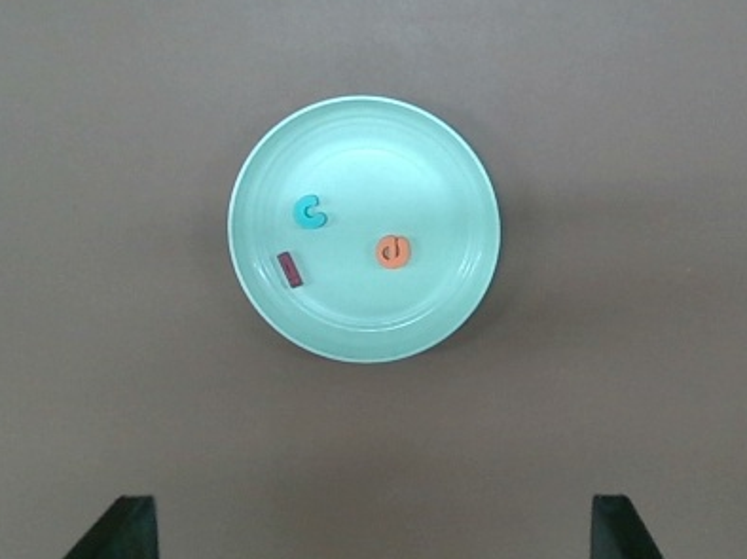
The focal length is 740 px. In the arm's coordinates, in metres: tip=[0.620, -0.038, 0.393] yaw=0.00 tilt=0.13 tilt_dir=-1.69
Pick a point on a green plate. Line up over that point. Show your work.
Green plate: pixel (355, 173)
Going straight down, the gripper lands at: (417, 202)
Offset right in the image ≈ -0.045 m
Offset up in the image ≈ 0.023 m
Image right, in the arm's axes = (cos(yaw), sin(yaw)) = (cos(0.00), sin(0.00)) = (1.000, 0.000)
Image up, in the arm's axes = (-sin(yaw), cos(yaw)) = (0.000, 1.000)
Move = offset right · image right + offset up · image up = -0.045 · (1.000, 0.000) + 0.023 · (0.000, 1.000) = (-0.045, 0.023) m
Goal = tip + move = (0.620, -0.038) + (-0.045, 0.023) = (0.575, -0.015) m
Distance to move = √((-0.045)² + 0.023²) = 0.051 m
Already lined up (within 0.02 m)? 0.051 ≥ 0.02, so no
